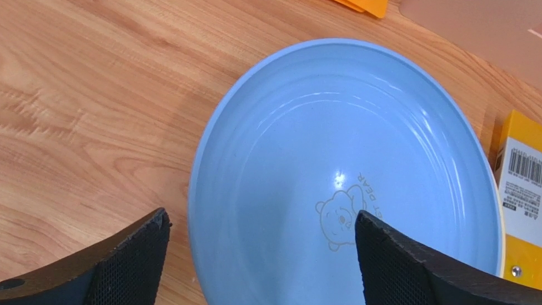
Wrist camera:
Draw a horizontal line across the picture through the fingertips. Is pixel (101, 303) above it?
No.
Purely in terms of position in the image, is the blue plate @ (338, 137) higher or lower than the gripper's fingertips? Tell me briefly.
In the image, the blue plate @ (338, 137) appears higher than the gripper's fingertips.
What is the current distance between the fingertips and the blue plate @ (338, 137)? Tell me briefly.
My estimate: 0.102m.
